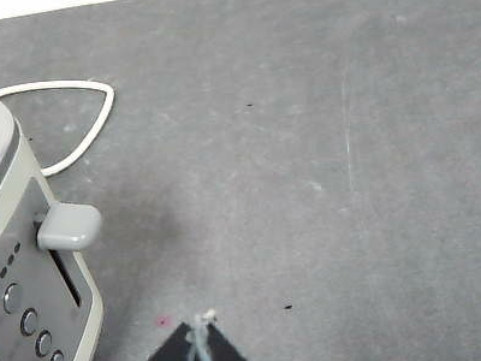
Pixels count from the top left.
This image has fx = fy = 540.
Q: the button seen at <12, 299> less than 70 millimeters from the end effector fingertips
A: no
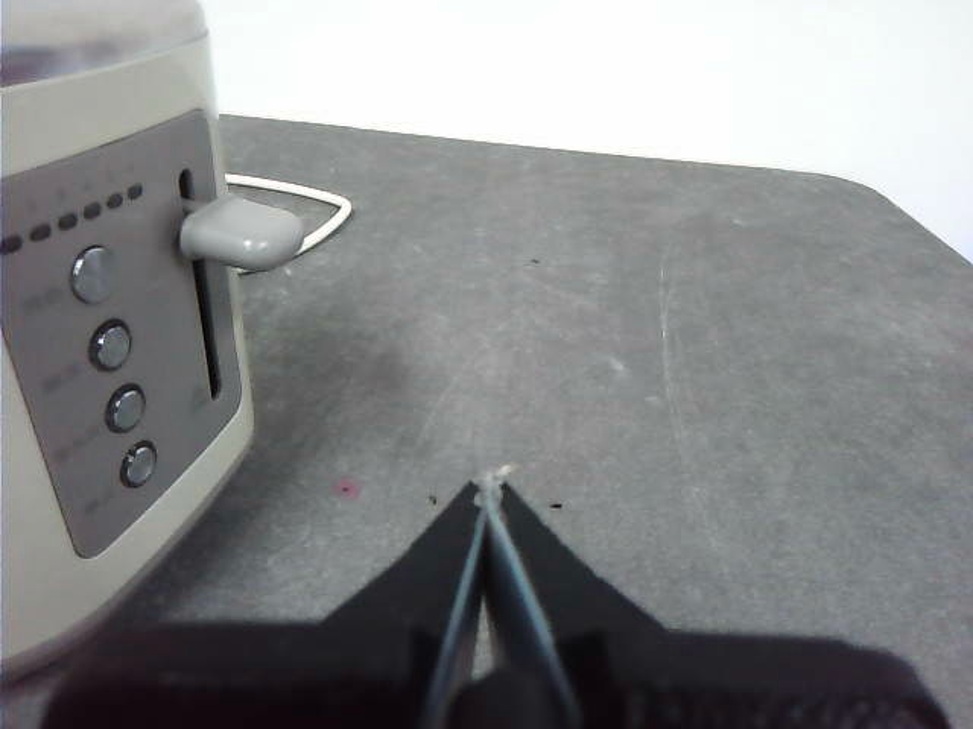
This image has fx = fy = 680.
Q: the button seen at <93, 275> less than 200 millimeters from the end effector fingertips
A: yes
